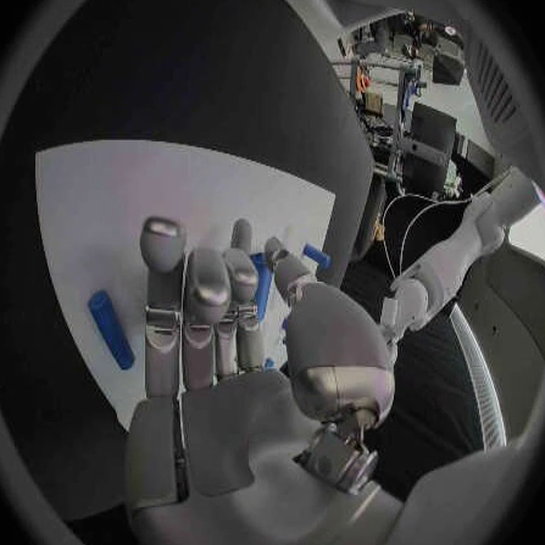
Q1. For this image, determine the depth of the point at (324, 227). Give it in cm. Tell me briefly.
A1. I'd say 31.1 cm.

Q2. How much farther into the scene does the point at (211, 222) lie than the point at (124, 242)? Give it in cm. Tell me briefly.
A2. Something like 4.7 cm.

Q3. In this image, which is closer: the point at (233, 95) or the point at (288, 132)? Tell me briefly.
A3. the point at (233, 95)

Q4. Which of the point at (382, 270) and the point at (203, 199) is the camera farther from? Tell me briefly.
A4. My answer is the point at (382, 270).

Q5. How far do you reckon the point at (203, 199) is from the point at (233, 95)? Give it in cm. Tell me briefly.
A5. Estimated: 7.2 cm.

